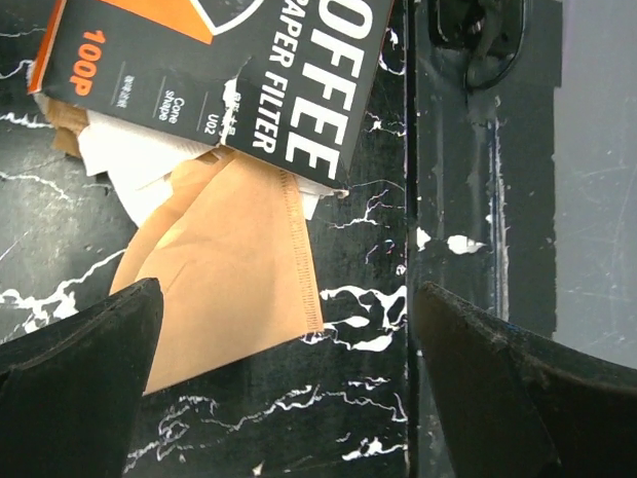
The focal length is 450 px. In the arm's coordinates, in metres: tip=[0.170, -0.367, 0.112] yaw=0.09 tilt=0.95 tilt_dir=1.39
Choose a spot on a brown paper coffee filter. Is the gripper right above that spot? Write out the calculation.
Brown paper coffee filter: pixel (230, 262)
Spot straight below the gripper: (239, 276)
Error right in the image ~ -0.005 m
Error up in the image ~ 0.007 m
Image right, in the arm's axes = (cos(yaw), sin(yaw)) = (cos(0.09), sin(0.09)) = (0.996, 0.090)
Image up, in the arm's axes = (-sin(yaw), cos(yaw)) = (-0.090, 0.996)
Move = error right * image right + error up * image up = -0.005 * (0.996, 0.090) + 0.007 * (-0.090, 0.996) = (-0.006, 0.007) m
New position = tip + move = (0.170, -0.367) + (-0.006, 0.007) = (0.164, -0.360) m
Length of the move = sqrt((-0.006)**2 + 0.007**2) = 0.009 m
Lined up (within 0.02 m)? 0.009 < 0.02, so yes
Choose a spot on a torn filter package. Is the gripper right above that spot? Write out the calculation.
Torn filter package: pixel (233, 66)
Spot straight below the gripper: (239, 276)
Error right in the image ~ -0.010 m
Error up in the image ~ 0.089 m
Image right, in the arm's axes = (cos(yaw), sin(yaw)) = (cos(0.09), sin(0.09)) = (0.996, 0.090)
Image up, in the arm's axes = (-sin(yaw), cos(yaw)) = (-0.090, 0.996)
Move = error right * image right + error up * image up = -0.010 * (0.996, 0.090) + 0.089 * (-0.090, 0.996) = (-0.018, 0.088) m
New position = tip + move = (0.170, -0.367) + (-0.018, 0.088) = (0.152, -0.279) m
Length of the move = sqrt((-0.018)**2 + 0.088**2) = 0.090 m
Lined up (within 0.02 m)? 0.090 >= 0.02, so no
